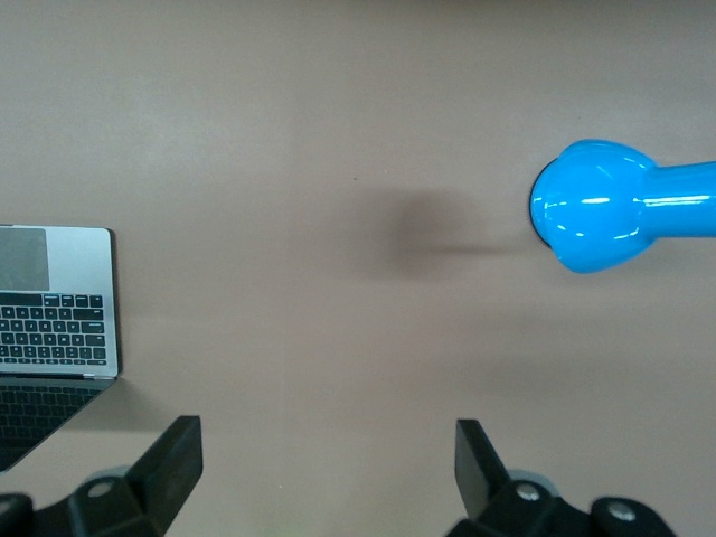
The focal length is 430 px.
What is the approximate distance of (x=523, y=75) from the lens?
1.844 feet

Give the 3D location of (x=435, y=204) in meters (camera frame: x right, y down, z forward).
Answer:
(0.101, -0.089, 0.585)

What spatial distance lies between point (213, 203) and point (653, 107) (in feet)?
1.976

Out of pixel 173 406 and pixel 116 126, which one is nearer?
pixel 116 126

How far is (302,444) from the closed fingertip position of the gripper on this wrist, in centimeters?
51.6

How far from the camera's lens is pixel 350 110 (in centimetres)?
56.4

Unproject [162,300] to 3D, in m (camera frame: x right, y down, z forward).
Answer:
(-0.274, 0.042, 0.597)

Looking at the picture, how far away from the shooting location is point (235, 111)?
561mm

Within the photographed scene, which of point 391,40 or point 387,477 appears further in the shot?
point 387,477

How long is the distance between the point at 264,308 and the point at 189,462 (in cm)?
46.7

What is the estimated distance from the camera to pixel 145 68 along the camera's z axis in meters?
0.550

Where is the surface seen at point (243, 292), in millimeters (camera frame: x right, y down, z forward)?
(-162, 31, 598)

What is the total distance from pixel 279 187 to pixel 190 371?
29.0cm

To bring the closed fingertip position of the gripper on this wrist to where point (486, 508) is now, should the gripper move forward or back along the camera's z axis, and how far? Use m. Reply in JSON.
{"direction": "back", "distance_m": 0.061}

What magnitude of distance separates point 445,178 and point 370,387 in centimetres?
31.2

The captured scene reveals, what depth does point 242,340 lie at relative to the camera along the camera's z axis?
0.608 m

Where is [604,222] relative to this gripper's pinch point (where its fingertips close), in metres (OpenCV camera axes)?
(0.205, -0.098, 0.179)

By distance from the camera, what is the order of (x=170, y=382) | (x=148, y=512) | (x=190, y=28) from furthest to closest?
(x=170, y=382) → (x=190, y=28) → (x=148, y=512)

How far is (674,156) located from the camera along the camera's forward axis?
582mm

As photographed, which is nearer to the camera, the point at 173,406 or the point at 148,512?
the point at 148,512

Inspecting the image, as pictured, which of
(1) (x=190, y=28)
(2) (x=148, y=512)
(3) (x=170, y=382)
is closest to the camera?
(2) (x=148, y=512)

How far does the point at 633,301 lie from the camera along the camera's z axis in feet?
2.011

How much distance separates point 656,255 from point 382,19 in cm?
49.3

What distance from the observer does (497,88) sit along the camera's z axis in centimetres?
56.4

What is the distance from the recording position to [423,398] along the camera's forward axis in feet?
2.061

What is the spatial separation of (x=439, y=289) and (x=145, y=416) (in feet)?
1.510

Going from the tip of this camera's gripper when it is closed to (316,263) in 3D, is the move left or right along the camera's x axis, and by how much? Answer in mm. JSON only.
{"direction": "left", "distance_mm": 50}
